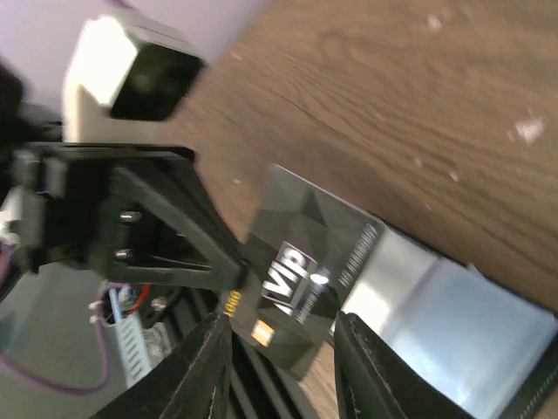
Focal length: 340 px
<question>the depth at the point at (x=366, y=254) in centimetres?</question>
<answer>13.0 centimeters</answer>
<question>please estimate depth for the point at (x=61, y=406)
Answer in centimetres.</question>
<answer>42.2 centimeters</answer>
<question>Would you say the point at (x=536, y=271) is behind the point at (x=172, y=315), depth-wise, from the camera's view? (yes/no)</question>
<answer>no</answer>
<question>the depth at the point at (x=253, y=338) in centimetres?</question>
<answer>16.4 centimeters</answer>
